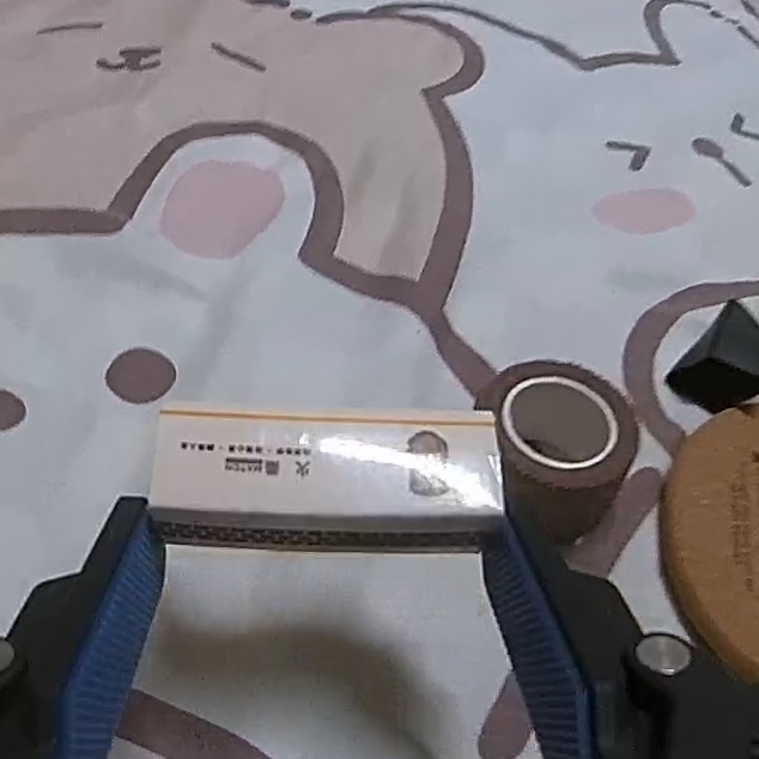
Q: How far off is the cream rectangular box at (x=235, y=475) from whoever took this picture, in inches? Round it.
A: 4 in
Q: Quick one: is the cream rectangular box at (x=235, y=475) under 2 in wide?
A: Yes
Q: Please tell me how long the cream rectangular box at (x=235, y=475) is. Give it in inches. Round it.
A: 2 in
